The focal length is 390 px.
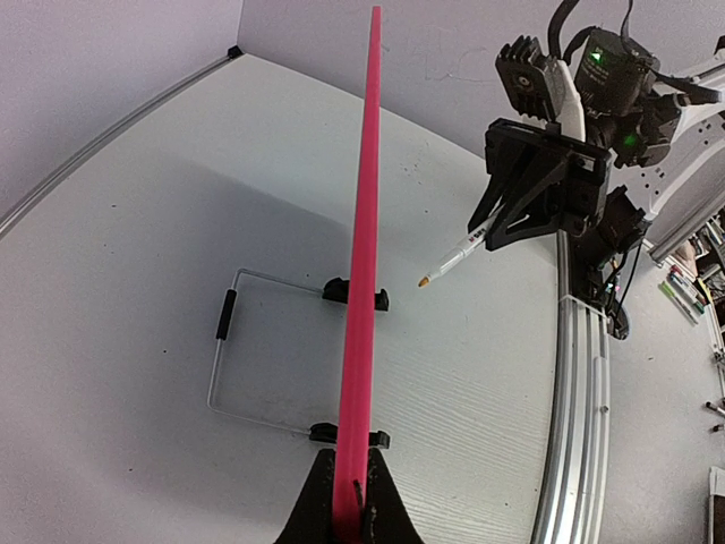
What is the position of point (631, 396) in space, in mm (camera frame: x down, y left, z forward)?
(199, -423, 457)

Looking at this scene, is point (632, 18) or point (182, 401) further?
point (632, 18)

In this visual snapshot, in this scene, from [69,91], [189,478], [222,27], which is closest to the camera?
[189,478]

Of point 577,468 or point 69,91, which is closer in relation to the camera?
point 577,468

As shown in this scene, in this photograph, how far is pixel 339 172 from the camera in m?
0.559

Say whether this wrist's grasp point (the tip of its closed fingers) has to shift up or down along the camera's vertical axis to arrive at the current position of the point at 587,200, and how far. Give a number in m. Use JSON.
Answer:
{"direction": "up", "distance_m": 0.099}

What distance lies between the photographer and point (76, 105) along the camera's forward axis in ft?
1.392

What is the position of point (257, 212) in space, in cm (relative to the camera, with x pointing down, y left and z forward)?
(-6.6, 12.0, 47.3)

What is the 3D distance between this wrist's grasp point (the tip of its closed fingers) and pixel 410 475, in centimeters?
29.2

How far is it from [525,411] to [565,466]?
3.50 inches

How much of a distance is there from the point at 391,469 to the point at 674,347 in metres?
0.628

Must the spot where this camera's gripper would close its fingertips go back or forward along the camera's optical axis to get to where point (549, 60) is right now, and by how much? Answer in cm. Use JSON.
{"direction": "forward", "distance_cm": 9.1}

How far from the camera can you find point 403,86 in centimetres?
70.2

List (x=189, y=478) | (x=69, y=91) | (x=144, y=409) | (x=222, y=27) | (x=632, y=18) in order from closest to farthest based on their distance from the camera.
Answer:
(x=189, y=478) → (x=144, y=409) → (x=69, y=91) → (x=632, y=18) → (x=222, y=27)

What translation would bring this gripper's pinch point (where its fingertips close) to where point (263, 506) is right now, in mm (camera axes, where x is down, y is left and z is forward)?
(159, 78, 193)

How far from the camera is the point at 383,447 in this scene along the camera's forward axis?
33.9 centimetres

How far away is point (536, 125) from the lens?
0.850 feet

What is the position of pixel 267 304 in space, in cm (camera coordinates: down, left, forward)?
(4.2, 9.1, 40.4)

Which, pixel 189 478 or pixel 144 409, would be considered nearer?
pixel 189 478

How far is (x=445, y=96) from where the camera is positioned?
0.684 metres

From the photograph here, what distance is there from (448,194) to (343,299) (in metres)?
0.284

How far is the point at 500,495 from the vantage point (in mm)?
342

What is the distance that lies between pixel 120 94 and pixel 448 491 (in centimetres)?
70.9

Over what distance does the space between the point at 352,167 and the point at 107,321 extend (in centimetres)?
40.2

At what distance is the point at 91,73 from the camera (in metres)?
0.419

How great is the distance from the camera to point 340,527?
0.220ft

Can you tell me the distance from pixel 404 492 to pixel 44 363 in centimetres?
37.8
